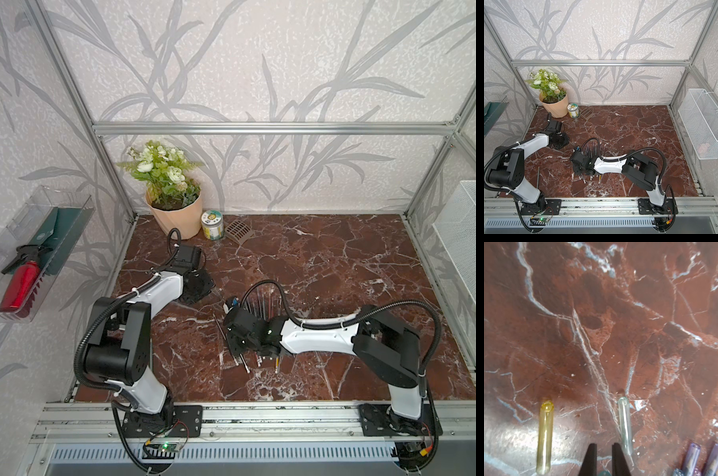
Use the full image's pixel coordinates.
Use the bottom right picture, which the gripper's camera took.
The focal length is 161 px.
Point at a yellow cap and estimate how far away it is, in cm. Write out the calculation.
Location: (545, 436)
Endpoints: (542, 474), (547, 400)
Apparent size = sqrt((547 - 542)^2 + (474 - 400)^2) = 74 px
Physical size: about 5.6 cm
Depth = focal length * physical size / apparent size = 161 * 5.6 / 74 = 12.2 cm
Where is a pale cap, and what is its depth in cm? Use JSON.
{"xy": [625, 426], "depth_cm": 13.4}
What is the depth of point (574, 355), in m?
0.114
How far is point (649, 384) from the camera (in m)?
0.143
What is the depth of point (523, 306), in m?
0.098
